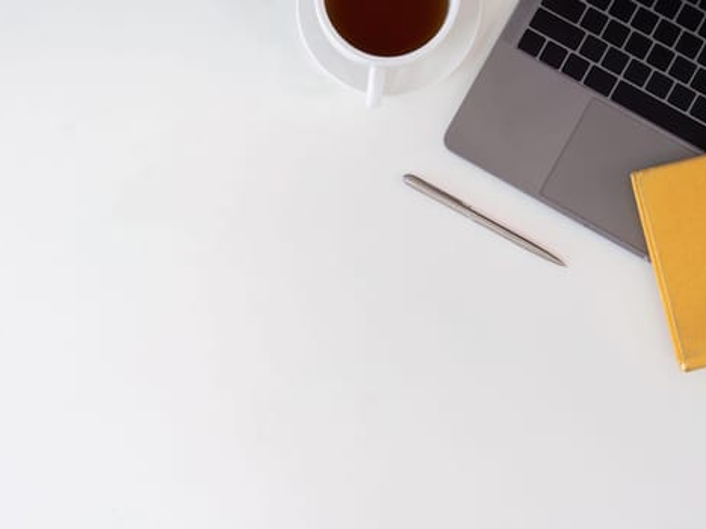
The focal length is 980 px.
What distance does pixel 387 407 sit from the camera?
87cm

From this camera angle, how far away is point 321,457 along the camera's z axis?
2.87 ft

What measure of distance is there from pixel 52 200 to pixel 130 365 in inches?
6.6

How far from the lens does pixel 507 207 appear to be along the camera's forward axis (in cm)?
87

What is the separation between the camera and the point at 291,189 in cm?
88

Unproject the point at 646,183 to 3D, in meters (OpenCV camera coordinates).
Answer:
(0.24, -0.07, 0.83)

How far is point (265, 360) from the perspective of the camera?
0.88 meters

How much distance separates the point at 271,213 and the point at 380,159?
0.11 metres

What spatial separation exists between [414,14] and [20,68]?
367mm

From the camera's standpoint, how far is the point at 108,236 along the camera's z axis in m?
0.88

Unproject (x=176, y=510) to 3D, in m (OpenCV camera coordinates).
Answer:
(-0.16, 0.22, 0.88)

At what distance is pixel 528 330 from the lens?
871mm

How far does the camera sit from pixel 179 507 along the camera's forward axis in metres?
0.88

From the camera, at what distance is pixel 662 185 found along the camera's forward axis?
2.71ft

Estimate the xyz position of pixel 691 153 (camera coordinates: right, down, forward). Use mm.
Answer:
(289, -95, 851)

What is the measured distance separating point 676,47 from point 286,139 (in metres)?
0.35

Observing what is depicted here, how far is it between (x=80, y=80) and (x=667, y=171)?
52 cm

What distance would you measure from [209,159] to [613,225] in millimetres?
361
